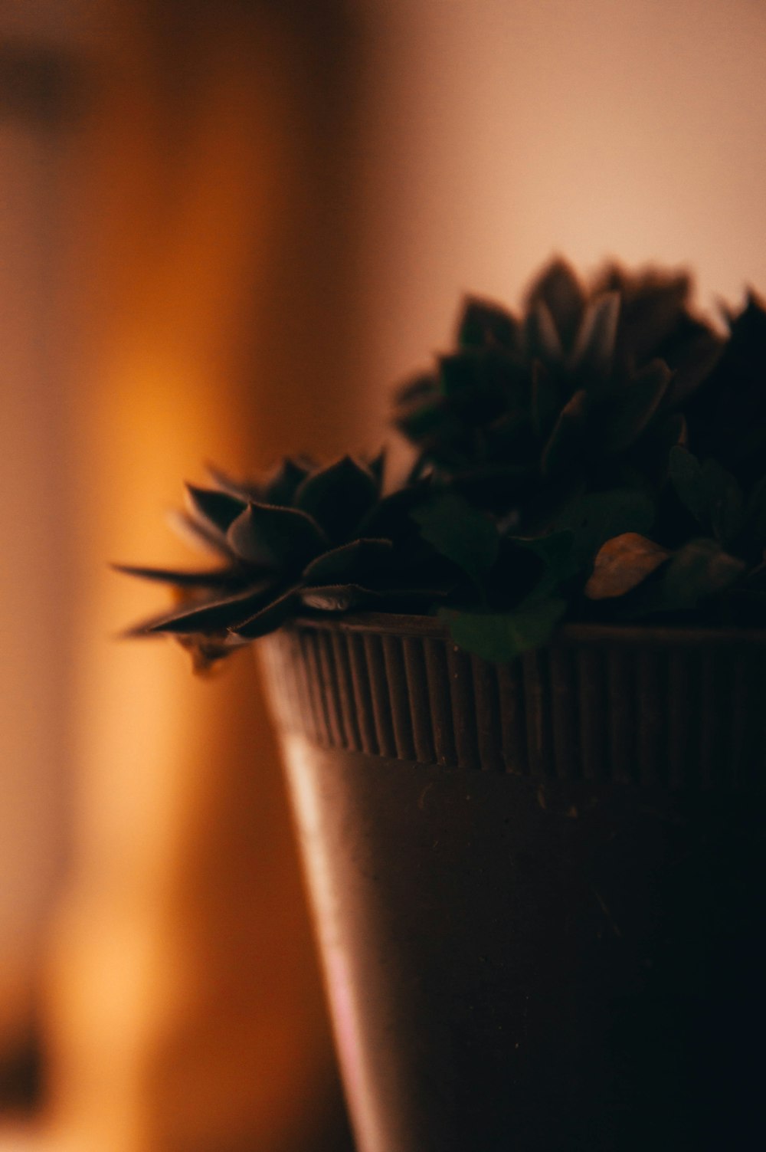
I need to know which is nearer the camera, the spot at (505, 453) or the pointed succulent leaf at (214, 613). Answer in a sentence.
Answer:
From the camera's viewpoint, the closer of the spot at (505, 453) and the pointed succulent leaf at (214, 613) is the pointed succulent leaf at (214, 613).
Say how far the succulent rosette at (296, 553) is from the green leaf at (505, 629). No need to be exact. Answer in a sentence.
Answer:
In the real scene, the succulent rosette at (296, 553) and the green leaf at (505, 629) are separated by 7 cm, point to point.
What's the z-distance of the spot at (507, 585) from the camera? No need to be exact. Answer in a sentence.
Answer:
The distance between the lens and the spot at (507, 585) is 26 cm.
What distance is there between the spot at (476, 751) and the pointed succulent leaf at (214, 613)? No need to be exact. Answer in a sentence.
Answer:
A string stretched from the spot at (476, 751) to the pointed succulent leaf at (214, 613) would measure 7 cm.
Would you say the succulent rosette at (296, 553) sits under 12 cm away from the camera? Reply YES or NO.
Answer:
NO
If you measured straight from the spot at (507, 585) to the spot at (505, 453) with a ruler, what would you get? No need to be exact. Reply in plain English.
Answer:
Straight-line distance, the spot at (507, 585) to the spot at (505, 453): 6 cm.
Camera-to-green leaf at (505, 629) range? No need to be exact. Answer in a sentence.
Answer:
The range from the camera to the green leaf at (505, 629) is 22 cm.
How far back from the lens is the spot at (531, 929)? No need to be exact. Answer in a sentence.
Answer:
The distance from the camera to the spot at (531, 929) is 24 cm.
